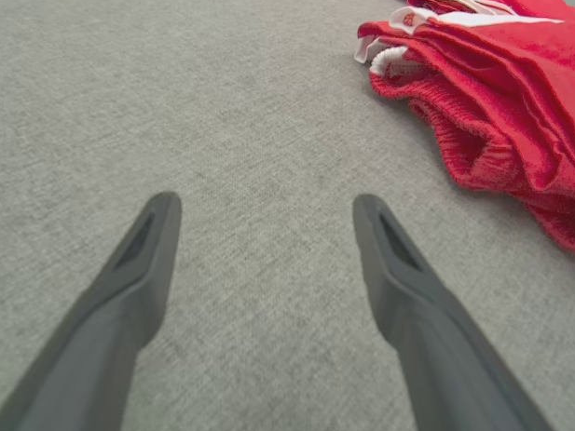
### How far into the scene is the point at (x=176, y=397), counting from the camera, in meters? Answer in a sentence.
Along the camera's viewing axis, the point at (x=176, y=397) is 0.112 m out.

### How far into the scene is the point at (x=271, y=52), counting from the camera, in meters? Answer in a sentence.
Along the camera's viewing axis, the point at (x=271, y=52) is 0.245 m out.

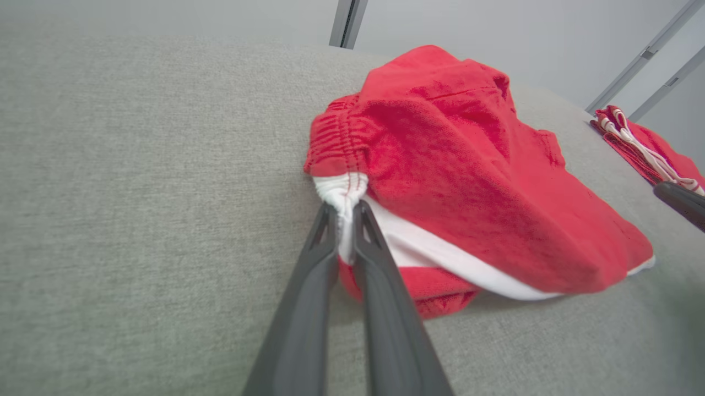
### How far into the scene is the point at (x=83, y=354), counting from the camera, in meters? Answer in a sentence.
Along the camera's viewing axis, the point at (x=83, y=354) is 0.087 m out.

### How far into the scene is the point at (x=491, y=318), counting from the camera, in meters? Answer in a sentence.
Along the camera's viewing axis, the point at (x=491, y=318) is 0.139 m out.

